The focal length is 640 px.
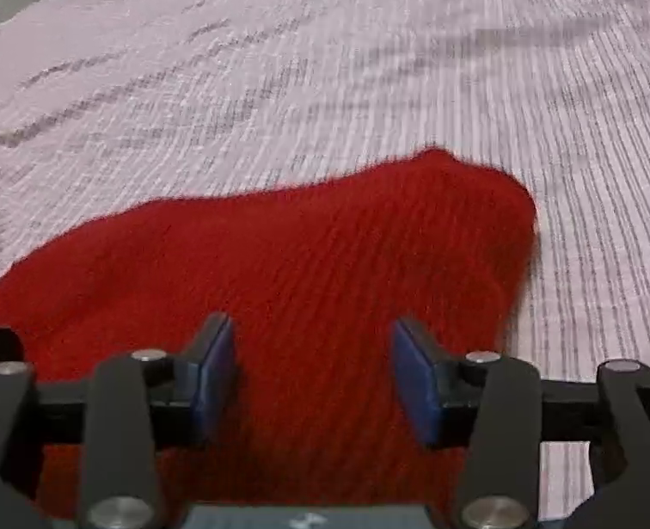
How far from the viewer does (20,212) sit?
1.474 ft

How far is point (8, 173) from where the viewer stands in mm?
502

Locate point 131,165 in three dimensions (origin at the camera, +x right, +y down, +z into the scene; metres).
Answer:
(-0.146, -0.073, 0.468)

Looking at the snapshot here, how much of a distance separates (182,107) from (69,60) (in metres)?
0.313

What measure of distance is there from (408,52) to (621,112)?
0.194 m

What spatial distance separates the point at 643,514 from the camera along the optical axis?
0.187 ft

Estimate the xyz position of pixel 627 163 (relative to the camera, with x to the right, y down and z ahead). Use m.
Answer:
(0.171, -0.053, 0.331)

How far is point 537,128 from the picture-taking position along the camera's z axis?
1.261ft

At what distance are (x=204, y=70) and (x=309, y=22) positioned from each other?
0.137 metres

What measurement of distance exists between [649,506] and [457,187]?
191 millimetres

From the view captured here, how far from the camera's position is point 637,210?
29.7 cm

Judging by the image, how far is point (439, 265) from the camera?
0.664 feet

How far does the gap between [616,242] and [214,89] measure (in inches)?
15.18

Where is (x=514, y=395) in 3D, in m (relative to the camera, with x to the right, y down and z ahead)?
(0.027, 0.019, 0.089)

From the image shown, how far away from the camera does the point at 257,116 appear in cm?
48.6

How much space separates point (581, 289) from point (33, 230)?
355 millimetres

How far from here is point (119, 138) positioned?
0.514 metres

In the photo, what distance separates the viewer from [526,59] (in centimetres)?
46.9
